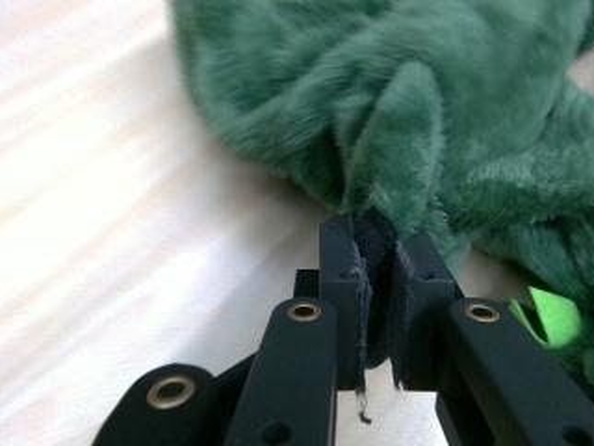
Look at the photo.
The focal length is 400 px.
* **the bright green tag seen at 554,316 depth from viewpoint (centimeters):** 10.8
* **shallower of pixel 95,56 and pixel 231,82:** pixel 231,82
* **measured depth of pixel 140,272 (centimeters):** 14.4
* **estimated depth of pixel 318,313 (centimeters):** 7.2
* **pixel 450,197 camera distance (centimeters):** 11.1
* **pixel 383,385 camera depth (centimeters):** 12.7
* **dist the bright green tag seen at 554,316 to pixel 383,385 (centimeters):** 5.5
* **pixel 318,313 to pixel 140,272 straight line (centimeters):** 9.3
